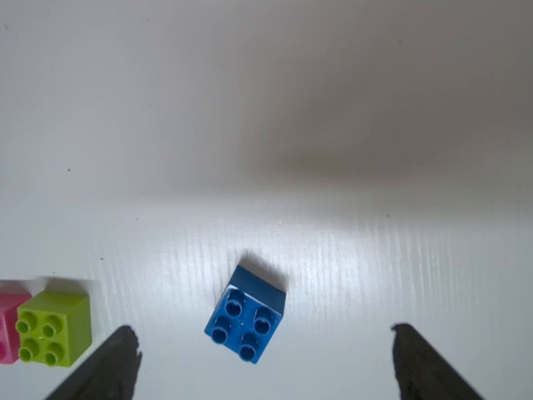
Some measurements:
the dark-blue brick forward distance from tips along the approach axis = 4.9 cm
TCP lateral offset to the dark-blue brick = 0.8 cm to the left
